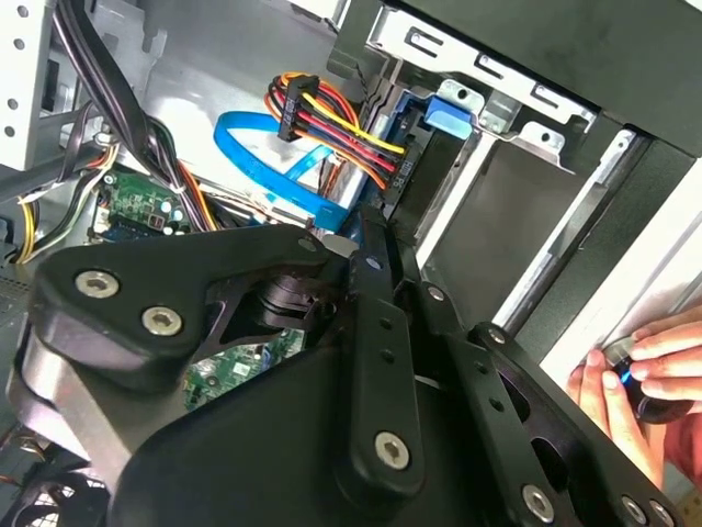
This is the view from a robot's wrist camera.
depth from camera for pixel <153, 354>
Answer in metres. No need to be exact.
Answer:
Roughly 0.06 metres from the viewpoint.
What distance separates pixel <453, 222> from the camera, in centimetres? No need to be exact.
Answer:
It's 33 centimetres away.
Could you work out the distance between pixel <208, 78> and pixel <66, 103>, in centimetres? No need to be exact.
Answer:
The distance is about 10 centimetres.
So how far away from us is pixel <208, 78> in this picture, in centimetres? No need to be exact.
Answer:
30 centimetres from the camera.
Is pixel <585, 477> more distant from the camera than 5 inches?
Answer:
No
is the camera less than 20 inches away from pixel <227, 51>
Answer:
Yes
